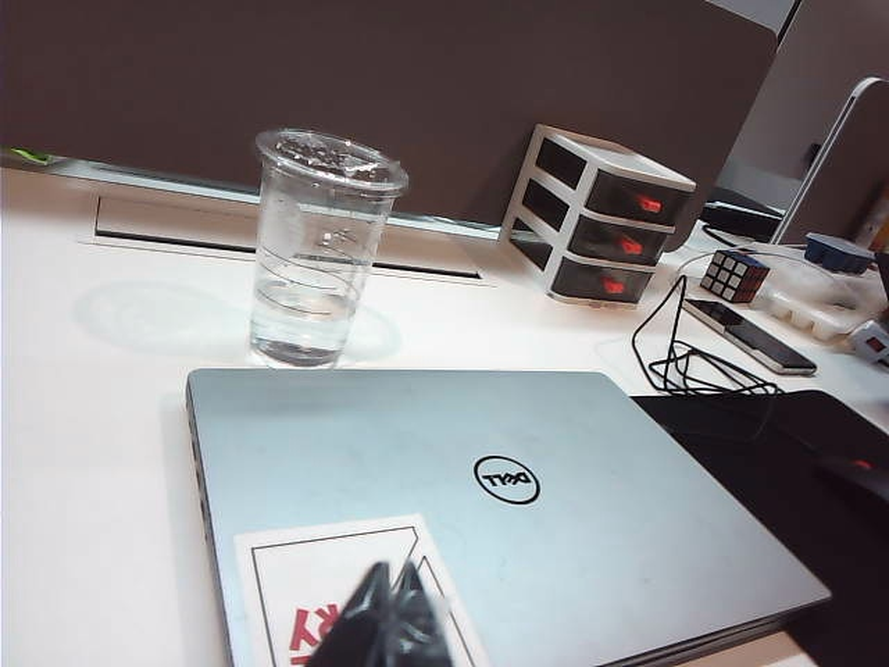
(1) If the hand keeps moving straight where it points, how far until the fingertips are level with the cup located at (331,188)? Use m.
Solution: about 0.293 m
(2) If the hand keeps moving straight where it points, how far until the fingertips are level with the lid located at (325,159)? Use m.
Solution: about 0.314 m
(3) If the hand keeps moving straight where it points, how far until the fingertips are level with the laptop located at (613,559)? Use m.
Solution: about 0.168 m
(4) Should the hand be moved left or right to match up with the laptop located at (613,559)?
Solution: right
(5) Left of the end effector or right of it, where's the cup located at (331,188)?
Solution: left
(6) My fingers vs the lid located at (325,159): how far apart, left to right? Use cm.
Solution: 7.1 cm left
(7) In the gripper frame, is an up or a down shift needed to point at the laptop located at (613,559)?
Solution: down
